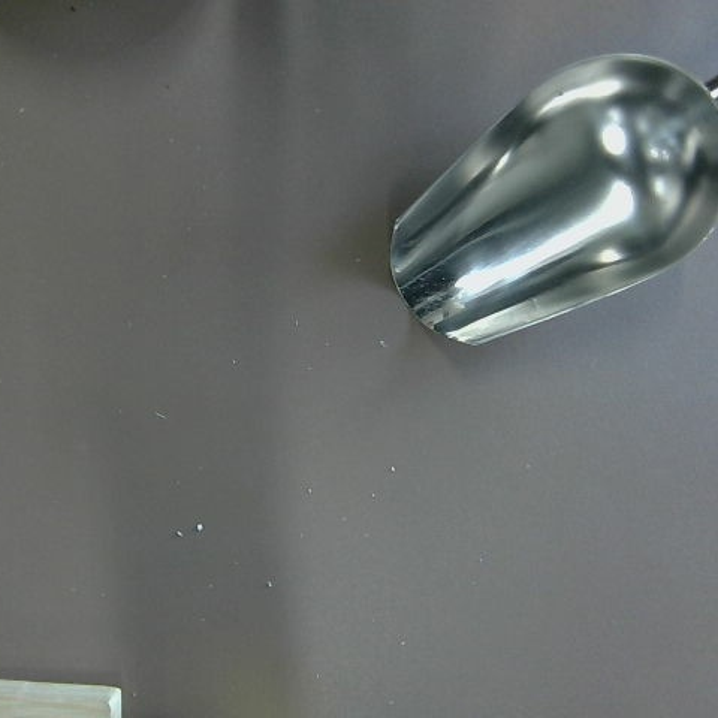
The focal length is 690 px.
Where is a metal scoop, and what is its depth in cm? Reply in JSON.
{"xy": [564, 196], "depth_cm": 31.0}
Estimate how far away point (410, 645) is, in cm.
34.5
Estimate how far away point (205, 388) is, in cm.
35.4
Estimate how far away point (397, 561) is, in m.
0.345
